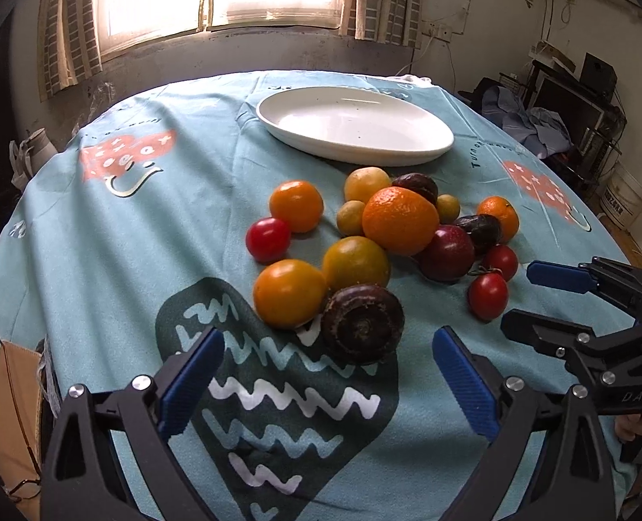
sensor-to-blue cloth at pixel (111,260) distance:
6.0 in
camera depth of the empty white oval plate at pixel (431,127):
12.8 in
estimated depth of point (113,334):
4.8 in
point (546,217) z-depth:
9.2 in
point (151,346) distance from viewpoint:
4.8 in
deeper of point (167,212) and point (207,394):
point (167,212)
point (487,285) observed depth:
5.8 in
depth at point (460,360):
3.3 in
